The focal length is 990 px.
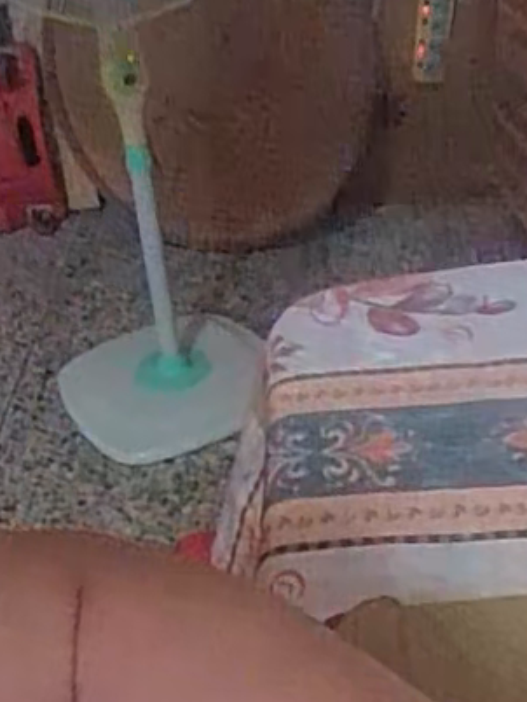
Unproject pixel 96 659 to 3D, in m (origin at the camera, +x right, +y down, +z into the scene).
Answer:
(-0.054, 0.099, 0.314)

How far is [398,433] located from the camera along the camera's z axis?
0.482 m

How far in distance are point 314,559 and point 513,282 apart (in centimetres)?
24.5

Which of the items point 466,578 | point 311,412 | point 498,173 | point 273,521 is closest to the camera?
point 466,578

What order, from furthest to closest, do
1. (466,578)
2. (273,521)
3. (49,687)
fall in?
(273,521), (466,578), (49,687)

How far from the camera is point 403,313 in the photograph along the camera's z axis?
22.44 inches

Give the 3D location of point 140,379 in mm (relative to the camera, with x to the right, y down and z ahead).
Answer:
(-235, 57, 1889)

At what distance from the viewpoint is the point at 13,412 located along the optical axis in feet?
6.409

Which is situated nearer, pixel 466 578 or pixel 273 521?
pixel 466 578

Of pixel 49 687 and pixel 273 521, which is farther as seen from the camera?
pixel 273 521

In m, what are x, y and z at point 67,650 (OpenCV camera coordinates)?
(-0.064, 0.098, 0.318)

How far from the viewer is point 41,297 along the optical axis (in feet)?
7.679

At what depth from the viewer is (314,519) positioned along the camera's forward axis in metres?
0.442

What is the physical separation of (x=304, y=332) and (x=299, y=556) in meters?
0.176

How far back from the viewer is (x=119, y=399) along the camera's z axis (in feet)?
6.187

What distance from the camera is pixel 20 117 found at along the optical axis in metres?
2.556

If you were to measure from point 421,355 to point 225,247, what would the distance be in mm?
2031

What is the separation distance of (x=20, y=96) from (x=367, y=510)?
90.76 inches

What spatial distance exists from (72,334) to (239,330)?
40.1 centimetres

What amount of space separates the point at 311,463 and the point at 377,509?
0.046 m

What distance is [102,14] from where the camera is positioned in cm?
138.0

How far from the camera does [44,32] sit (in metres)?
2.389
